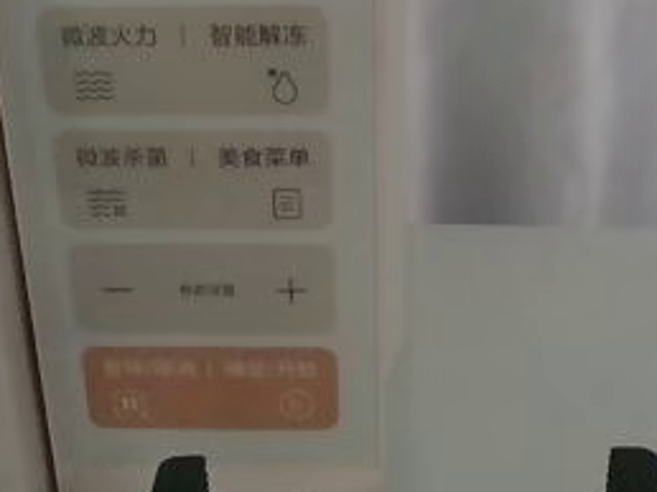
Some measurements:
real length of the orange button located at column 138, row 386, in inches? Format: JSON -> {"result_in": 2.3}
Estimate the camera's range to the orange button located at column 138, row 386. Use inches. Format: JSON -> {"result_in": 9.2}
